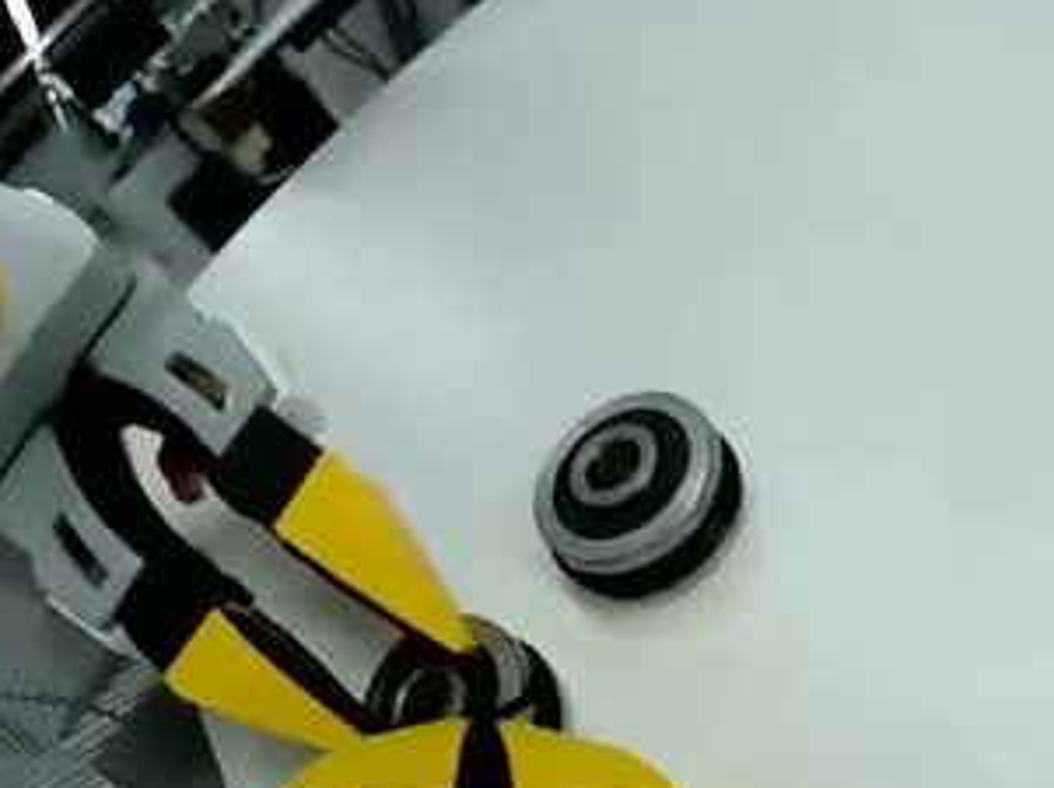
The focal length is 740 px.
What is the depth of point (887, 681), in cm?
10.3
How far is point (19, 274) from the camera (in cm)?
15.3
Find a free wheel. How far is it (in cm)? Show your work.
Position in the image: (642, 485)
Edge pixels: (564, 571), (710, 425)
Apparent size = sqrt((710 - 564)^2 + (571 - 425)^2) = 206 px
Physical size ≈ 4.2 cm
Depth = focal length * physical size / apparent size = 740 * 4.2 / 206 = 15.1 cm
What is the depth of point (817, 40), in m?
0.25
